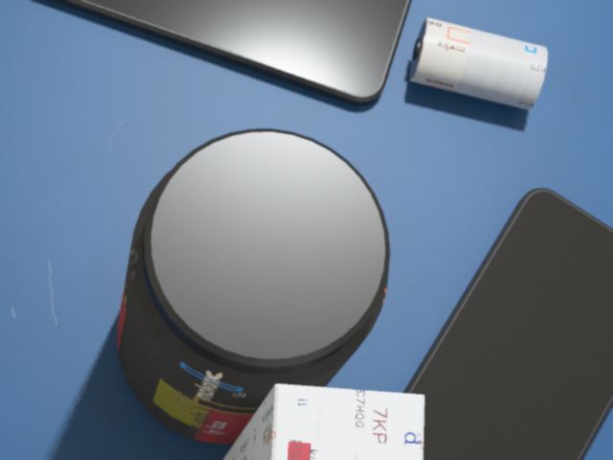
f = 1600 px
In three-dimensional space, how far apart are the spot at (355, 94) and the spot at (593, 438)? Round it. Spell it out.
Six inches.
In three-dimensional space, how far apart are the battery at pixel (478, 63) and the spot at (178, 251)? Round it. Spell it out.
Eight inches.
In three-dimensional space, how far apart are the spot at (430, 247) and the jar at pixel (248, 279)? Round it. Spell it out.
Seven inches.
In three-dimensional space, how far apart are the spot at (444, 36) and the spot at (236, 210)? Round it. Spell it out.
Seven inches.
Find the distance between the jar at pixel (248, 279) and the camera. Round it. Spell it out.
Nineteen inches.
